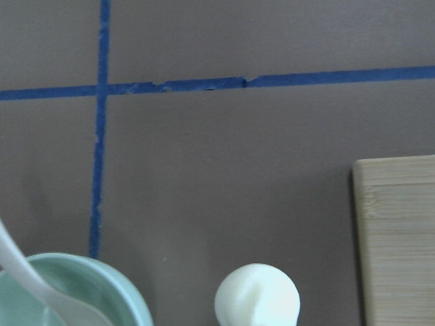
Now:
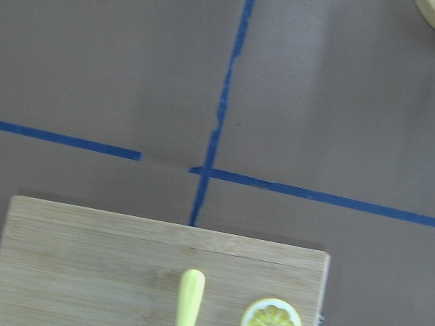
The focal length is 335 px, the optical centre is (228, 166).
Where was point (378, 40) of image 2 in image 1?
out of view
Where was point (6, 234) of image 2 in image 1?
[369, 215]
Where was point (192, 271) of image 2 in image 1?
out of view
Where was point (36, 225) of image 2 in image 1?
[410, 191]
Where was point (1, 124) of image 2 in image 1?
[296, 79]
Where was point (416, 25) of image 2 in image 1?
out of view
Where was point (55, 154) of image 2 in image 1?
[383, 96]
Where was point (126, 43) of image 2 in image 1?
out of view
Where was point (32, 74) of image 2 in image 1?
[316, 7]
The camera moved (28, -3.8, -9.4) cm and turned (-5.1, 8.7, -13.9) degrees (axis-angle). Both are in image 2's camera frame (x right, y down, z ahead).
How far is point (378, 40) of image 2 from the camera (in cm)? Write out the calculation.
Match in image 1: out of view, so can't triangulate
Estimated depth ≈ 37.0 cm
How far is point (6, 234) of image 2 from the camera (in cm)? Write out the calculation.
Match in image 1: (369, 215)
Lens distortion: small
With the camera's turn undone = (369, 215) rotated by (5.1, -8.7, 13.9) degrees = (300, 208)
Shift in x = 300 - 6 = 294 px
Pixels from centre = 300 - 228 = 72 px
Depth = (focal length * move right - pixels from centre * move ahead) / shift = (335 * 28 - 72 * (-9.4)) / 294 = (9380 - (-676.8)) / 294 = 10056.8 / 294 = 34.2 cm
